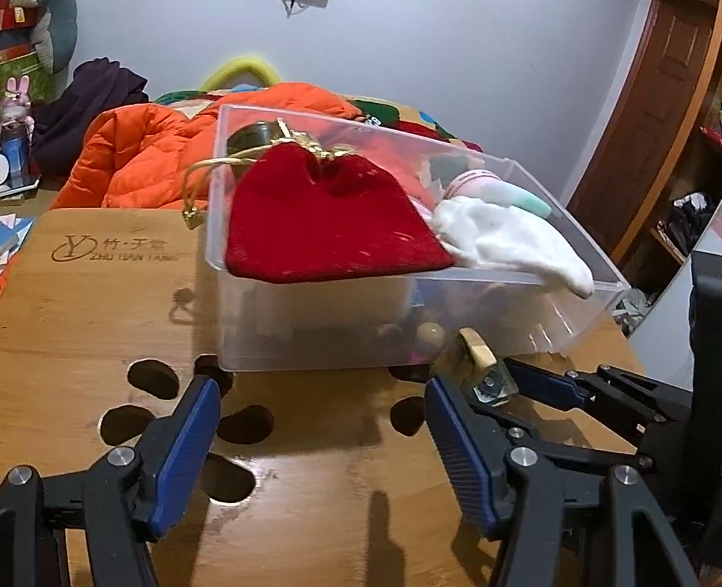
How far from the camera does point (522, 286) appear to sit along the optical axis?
17.0cm

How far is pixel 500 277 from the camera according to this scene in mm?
163

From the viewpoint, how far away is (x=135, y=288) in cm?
18.1

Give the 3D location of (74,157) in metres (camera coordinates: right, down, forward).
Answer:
(-0.653, -0.315, 0.641)

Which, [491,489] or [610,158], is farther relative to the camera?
[610,158]

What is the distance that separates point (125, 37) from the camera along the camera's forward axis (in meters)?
1.137

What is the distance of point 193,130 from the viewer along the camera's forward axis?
34.7 centimetres

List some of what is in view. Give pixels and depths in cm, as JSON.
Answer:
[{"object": "orange puffer jacket", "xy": [153, 151], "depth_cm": 31.5}, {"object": "round bamboo table", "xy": [78, 330], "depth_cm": 15.0}]

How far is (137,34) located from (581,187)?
272.8 centimetres

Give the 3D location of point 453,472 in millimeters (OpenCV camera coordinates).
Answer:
(25, 46, 89)

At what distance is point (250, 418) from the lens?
6.20 inches

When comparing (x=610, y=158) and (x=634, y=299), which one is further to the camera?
(x=610, y=158)

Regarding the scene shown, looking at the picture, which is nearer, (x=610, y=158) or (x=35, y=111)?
(x=35, y=111)

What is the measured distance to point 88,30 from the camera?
1.030 metres

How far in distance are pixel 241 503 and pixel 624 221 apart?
2.418 metres

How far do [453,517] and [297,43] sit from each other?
1.797 metres

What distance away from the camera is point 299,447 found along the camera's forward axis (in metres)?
0.155

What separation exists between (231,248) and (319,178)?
0.064 metres
